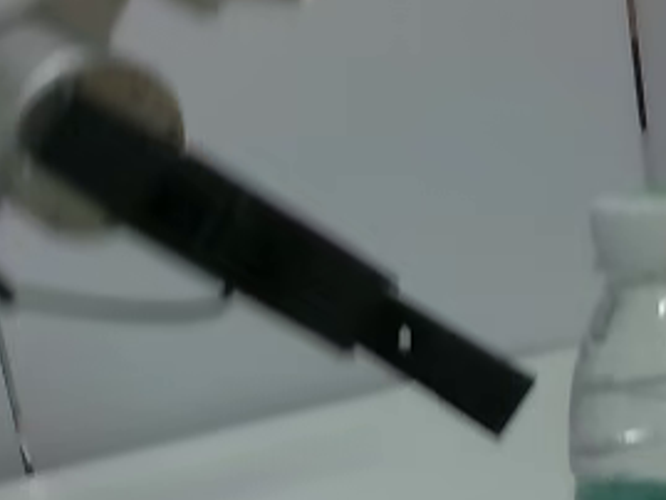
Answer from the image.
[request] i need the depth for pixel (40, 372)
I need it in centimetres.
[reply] Roughly 86 centimetres.
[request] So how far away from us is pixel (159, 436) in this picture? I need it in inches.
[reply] Roughly 35 inches.
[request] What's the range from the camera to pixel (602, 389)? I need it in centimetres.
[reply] Roughly 43 centimetres.
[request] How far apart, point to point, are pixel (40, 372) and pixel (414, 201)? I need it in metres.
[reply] Roughly 0.24 metres.
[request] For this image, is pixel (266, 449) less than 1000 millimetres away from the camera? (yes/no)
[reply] Yes.
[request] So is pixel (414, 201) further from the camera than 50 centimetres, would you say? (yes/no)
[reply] Yes.
